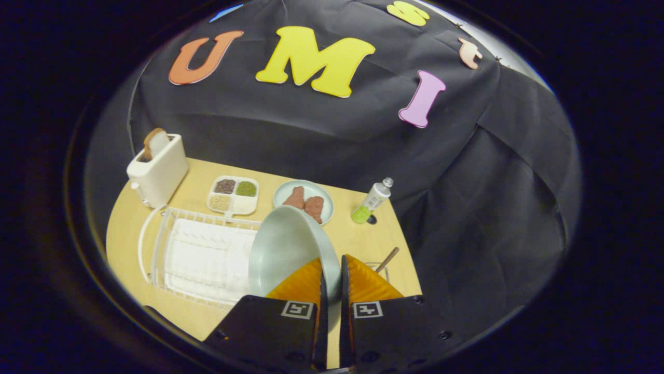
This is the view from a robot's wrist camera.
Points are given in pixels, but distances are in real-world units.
The point at [340, 157] and the point at [418, 94] are 475 mm apart.
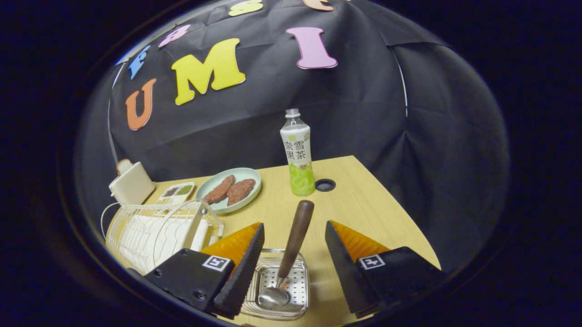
The point at [230, 111] and the point at [230, 115] are 17 mm apart.
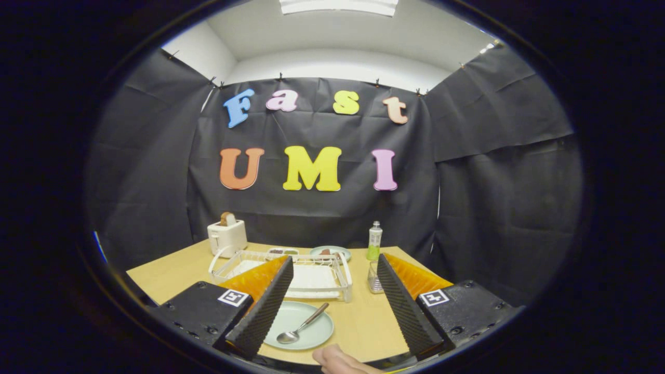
The point at [457, 191] and the point at [244, 152] are 1393 mm apart.
